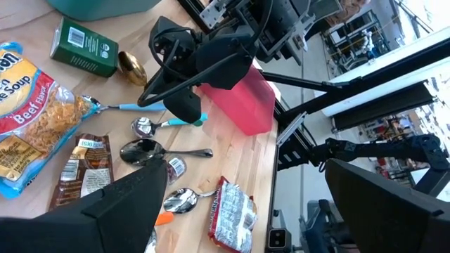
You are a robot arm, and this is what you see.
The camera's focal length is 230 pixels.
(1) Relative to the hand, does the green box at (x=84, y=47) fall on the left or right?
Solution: For alignment with the green box at (x=84, y=47), the direction of travel is left.
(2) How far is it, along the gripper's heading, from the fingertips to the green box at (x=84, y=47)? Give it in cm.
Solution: To be level with the green box at (x=84, y=47), the gripper must still advance 25.2 centimetres.
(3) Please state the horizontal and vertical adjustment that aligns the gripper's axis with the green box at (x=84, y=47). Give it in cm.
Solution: The sideways and vertical offset from the gripper's axis to the green box at (x=84, y=47) is 22.0 centimetres to the left and 5.5 centimetres up.
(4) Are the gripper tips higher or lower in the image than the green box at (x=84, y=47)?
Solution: The gripper tips are lower in the image.
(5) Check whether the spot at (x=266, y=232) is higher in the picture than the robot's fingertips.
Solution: No.
